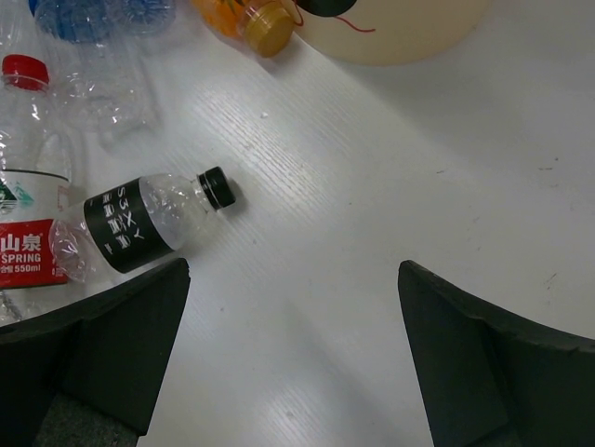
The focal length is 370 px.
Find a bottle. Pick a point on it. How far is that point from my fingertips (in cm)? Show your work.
Where the fingertips would meet: pixel (291, 267), depth ≈ 14.9 cm
Bottle: pixel (121, 230), depth ≈ 25.5 cm
Ahead = object depth - fingertip depth = 25.5 - 14.9 = 10.6 cm
Right of the fingertips ≈ -12.4 cm
Down from the fingertips ≈ -1.2 cm
Total distance = √(ahead² + right² + down²) = √(10.6² + (-12.4)² + (-1.2)²) = 16.4 cm
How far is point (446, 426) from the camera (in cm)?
9.7
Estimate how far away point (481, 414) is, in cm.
7.9
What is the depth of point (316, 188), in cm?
30.1
